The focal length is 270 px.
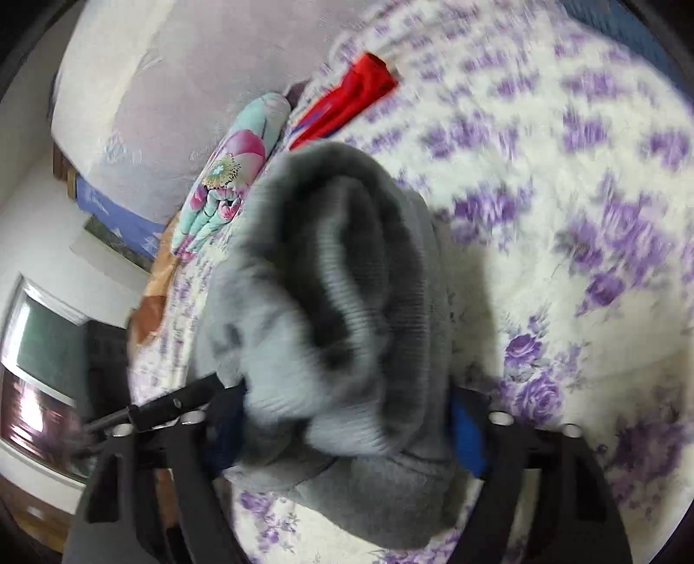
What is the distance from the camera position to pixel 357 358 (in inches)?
3.13

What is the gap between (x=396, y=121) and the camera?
0.23 metres

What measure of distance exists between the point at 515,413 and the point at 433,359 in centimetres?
4.0

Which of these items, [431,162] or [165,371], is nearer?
[431,162]

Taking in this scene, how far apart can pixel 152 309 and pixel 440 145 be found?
0.89 meters

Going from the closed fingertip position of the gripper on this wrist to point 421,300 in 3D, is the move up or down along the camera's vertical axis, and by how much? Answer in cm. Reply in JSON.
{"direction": "up", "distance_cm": 3.5}

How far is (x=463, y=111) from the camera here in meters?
0.17

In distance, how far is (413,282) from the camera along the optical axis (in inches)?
4.10

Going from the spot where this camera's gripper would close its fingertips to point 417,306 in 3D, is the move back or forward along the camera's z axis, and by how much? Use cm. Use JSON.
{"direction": "back", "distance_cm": 2.9}

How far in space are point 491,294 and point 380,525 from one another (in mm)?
105

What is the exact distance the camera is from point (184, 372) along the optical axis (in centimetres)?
35.7

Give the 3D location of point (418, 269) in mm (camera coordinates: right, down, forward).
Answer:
(29, -11, 106)

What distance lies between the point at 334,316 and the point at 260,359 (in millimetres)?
28

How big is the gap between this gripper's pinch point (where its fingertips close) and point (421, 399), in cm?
5.0

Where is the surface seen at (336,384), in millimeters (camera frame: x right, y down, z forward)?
(-3, 25, 74)

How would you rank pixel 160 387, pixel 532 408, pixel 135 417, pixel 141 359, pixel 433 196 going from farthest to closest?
pixel 141 359
pixel 160 387
pixel 433 196
pixel 135 417
pixel 532 408

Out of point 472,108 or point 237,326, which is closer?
point 237,326

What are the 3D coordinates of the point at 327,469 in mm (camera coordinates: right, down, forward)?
(-8, 66, 87)

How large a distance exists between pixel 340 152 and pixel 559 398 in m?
0.13

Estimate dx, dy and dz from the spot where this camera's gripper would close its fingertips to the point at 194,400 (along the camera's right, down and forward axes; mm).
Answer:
(-97, 29, 9)

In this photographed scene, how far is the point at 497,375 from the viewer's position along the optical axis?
0.09 metres

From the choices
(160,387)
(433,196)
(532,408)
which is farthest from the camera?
(160,387)

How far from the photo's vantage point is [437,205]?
15.2 centimetres

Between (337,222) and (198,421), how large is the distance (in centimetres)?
8.3

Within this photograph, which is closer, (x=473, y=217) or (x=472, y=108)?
(x=473, y=217)

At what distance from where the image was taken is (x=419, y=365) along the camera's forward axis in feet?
0.30

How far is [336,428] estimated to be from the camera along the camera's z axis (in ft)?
0.26
